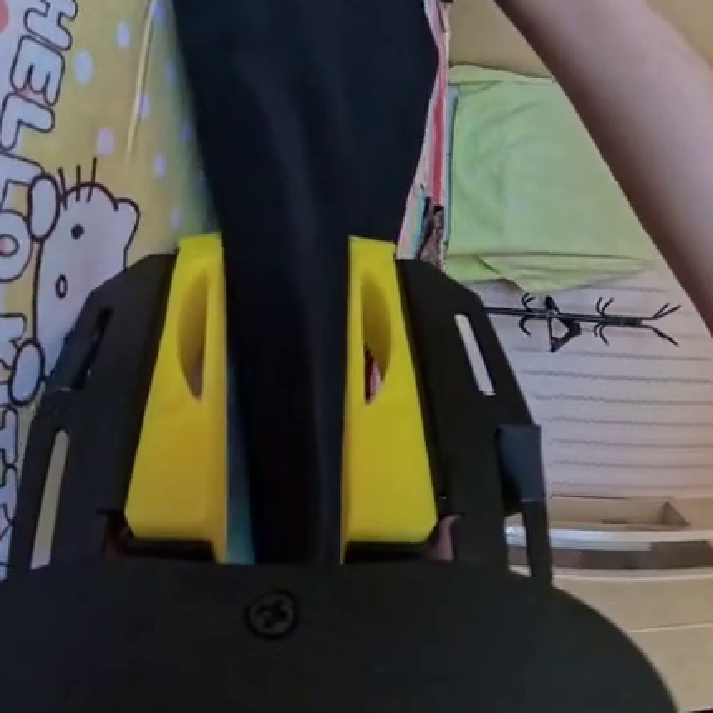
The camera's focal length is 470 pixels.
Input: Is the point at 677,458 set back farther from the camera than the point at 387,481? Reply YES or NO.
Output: YES.
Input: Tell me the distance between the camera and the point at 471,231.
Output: 164.8 cm.
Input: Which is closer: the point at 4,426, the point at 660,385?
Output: The point at 4,426.
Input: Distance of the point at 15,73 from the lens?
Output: 7.2 cm.
